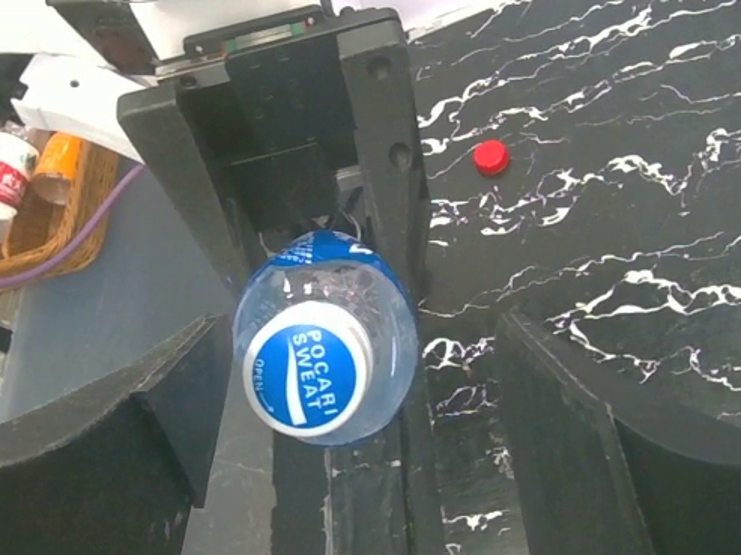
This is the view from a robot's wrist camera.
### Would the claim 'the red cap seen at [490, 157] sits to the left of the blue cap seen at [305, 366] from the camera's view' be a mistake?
Yes.

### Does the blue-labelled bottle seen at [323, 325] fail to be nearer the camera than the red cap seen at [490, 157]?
No.

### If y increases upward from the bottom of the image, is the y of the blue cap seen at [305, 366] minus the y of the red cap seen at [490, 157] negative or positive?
Negative.

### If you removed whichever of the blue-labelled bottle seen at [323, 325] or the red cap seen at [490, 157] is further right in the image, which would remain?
The blue-labelled bottle.

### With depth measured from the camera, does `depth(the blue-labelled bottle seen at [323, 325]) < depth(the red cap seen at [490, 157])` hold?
Yes.

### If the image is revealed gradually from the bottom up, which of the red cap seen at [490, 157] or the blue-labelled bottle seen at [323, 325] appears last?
The red cap.

